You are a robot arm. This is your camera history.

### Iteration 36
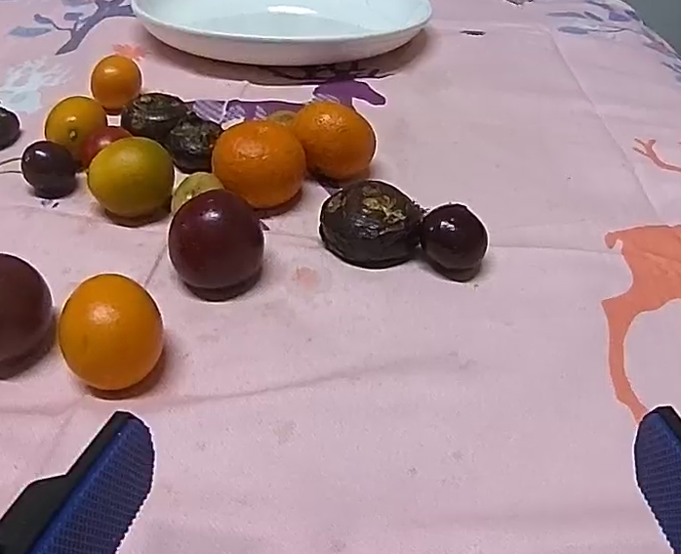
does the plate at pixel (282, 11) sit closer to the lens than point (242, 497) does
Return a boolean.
False
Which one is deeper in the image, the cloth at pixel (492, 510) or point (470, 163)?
point (470, 163)
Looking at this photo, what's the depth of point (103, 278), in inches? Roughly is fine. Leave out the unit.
8
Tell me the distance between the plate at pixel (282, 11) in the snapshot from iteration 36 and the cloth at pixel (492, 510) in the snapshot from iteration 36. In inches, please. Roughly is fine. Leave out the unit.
19
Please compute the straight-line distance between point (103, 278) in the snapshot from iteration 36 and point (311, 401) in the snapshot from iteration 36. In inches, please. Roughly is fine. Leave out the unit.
3

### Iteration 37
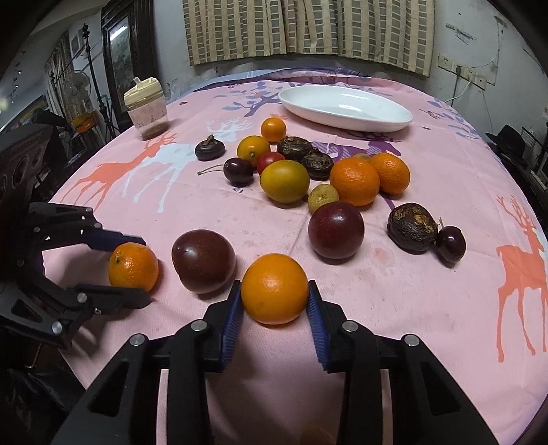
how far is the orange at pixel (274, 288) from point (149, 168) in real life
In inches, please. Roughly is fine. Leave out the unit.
11
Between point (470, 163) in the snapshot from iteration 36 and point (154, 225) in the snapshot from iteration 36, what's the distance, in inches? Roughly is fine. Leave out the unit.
7
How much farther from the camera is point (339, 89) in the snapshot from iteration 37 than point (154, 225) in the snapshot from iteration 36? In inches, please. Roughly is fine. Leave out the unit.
5
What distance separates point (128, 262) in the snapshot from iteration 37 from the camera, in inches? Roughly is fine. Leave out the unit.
5
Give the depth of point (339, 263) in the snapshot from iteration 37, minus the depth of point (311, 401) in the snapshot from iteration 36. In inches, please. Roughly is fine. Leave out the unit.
-2
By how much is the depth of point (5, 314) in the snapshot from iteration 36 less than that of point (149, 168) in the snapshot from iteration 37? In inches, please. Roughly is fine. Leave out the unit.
3
